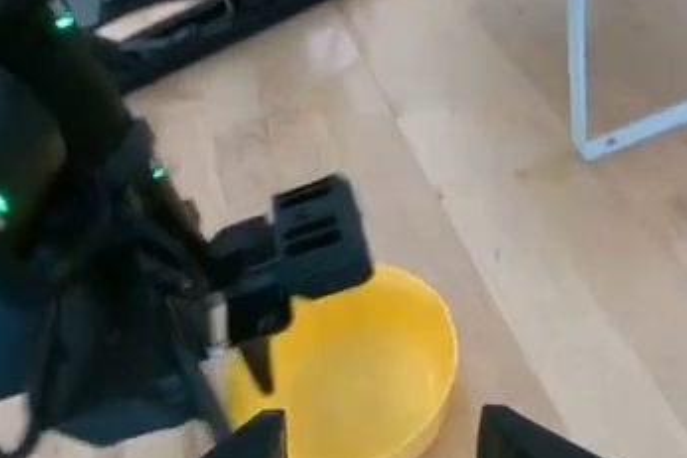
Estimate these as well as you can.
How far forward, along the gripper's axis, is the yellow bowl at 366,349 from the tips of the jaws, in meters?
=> 0.241 meters
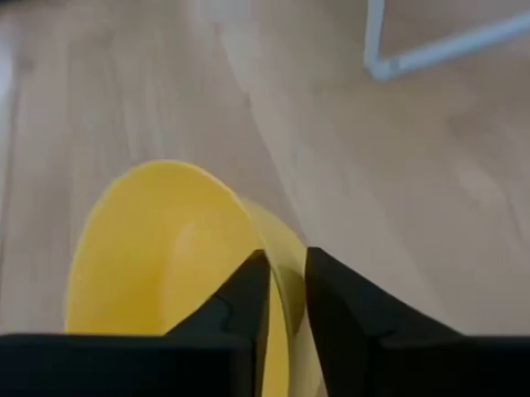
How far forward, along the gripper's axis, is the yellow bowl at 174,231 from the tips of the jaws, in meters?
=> 0.049 meters
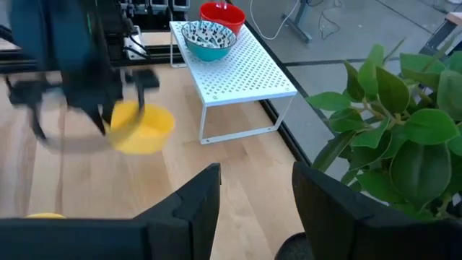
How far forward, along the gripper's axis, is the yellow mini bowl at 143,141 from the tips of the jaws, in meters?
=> 0.266 meters
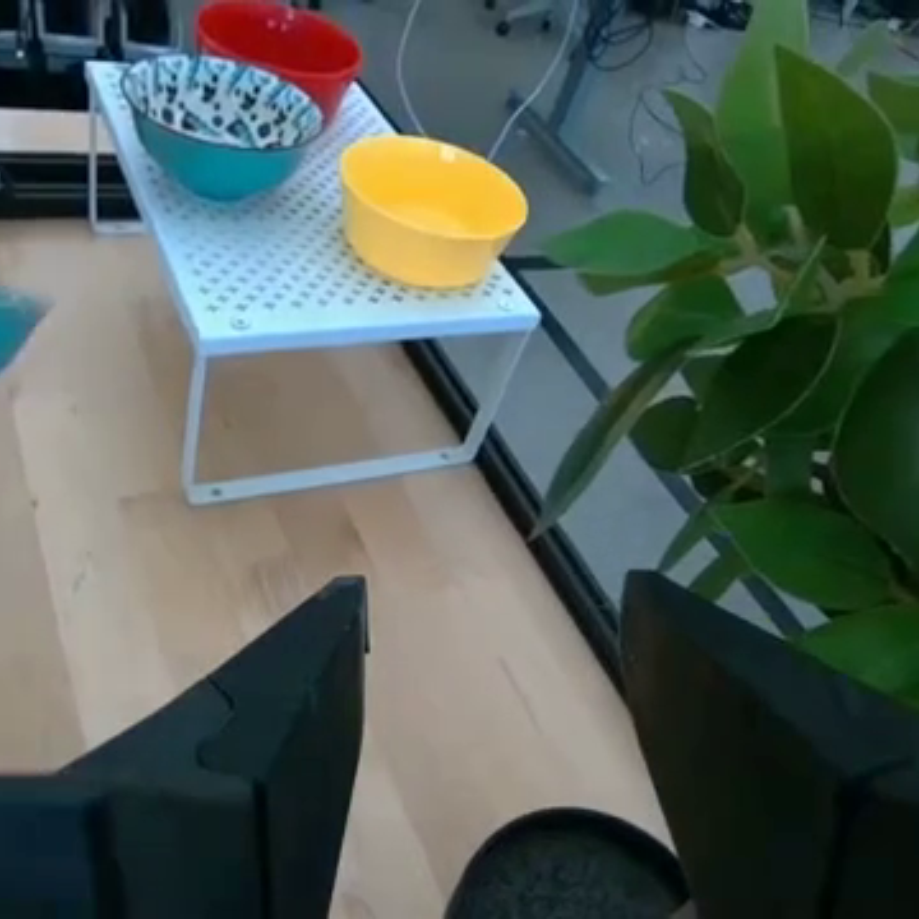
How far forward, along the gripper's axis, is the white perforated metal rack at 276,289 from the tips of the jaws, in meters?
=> 0.378 meters
